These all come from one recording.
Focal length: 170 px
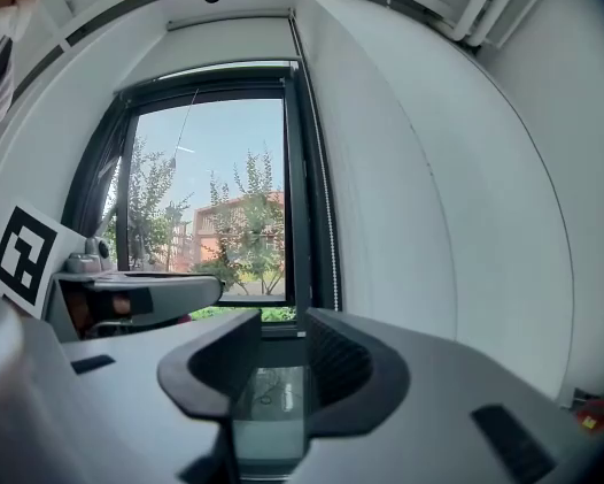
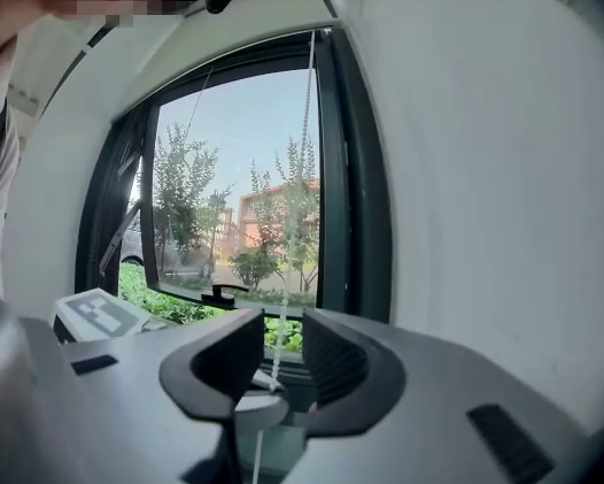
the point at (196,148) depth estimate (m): 0.458
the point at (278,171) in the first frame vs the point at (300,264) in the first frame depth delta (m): 0.204
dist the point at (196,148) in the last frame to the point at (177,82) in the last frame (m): 0.259
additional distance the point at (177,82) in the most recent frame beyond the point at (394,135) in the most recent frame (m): 0.172
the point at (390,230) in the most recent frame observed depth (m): 0.207
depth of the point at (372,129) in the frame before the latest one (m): 0.182
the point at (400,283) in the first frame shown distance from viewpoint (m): 0.166
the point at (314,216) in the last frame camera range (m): 0.452
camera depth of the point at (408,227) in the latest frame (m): 0.166
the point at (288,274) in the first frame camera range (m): 0.560
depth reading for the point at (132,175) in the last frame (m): 0.436
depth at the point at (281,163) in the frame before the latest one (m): 0.553
